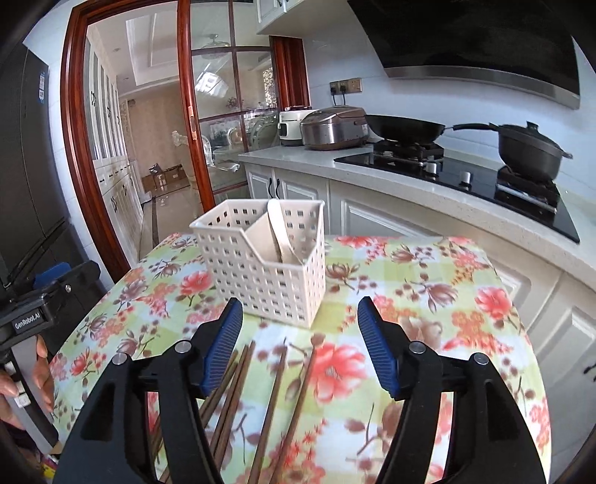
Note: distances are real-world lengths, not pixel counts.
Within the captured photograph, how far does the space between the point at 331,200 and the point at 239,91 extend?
1131 millimetres

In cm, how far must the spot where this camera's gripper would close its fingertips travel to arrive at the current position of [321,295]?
20.1

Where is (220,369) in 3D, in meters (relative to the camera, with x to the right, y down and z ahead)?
(-0.032, 0.050, 0.079)

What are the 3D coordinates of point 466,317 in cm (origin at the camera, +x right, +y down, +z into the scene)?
(24.4, 10.5, 25.9)

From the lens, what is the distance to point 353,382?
21.9cm

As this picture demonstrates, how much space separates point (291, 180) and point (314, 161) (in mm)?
185

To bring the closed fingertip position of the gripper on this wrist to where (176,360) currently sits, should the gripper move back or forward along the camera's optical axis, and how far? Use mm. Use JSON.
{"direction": "back", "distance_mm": 63}

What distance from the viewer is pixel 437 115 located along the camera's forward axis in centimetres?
78.2

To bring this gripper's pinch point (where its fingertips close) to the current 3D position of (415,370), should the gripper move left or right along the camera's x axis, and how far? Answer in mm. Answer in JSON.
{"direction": "right", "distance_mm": 40}

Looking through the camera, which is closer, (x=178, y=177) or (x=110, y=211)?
(x=110, y=211)

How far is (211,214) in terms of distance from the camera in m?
0.29

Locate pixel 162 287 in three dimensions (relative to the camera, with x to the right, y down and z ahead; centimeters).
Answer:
(-27.4, 8.3, 39.6)

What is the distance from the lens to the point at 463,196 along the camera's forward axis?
41.3 cm

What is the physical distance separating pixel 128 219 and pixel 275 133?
1.74 meters

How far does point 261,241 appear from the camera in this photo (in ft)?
0.91

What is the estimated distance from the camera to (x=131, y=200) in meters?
2.31

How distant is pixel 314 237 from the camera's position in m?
0.30

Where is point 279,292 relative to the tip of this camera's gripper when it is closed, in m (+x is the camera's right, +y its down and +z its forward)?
(-0.025, 0.018, 0.138)

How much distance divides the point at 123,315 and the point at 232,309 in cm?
39.1

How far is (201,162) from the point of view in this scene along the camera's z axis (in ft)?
4.17

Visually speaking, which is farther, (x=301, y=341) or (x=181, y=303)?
(x=181, y=303)

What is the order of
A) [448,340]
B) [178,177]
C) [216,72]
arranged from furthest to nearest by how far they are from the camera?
[178,177] > [216,72] > [448,340]

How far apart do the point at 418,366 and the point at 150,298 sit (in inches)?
17.85

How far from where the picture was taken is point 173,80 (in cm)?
332.2

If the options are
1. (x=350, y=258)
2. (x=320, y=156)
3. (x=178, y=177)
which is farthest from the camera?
(x=178, y=177)

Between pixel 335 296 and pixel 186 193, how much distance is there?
425.7 centimetres

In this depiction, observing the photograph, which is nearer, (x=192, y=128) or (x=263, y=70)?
(x=192, y=128)
